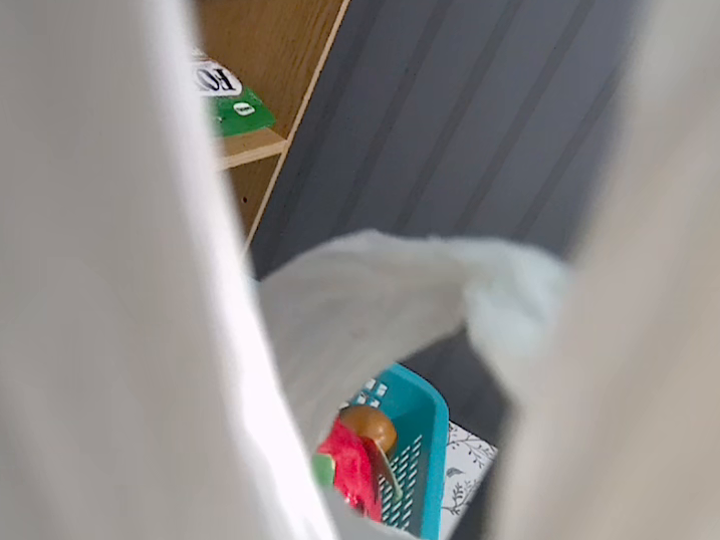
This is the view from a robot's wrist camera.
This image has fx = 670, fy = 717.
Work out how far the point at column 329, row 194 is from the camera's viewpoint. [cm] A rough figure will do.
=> 74 cm
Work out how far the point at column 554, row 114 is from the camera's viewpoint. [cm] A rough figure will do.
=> 67 cm
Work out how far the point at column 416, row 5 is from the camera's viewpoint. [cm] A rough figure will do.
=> 67 cm
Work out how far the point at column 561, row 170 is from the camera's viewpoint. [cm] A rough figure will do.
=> 68 cm
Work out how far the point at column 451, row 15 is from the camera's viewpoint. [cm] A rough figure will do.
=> 67 cm
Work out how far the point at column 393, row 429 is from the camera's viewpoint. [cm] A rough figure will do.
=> 51 cm
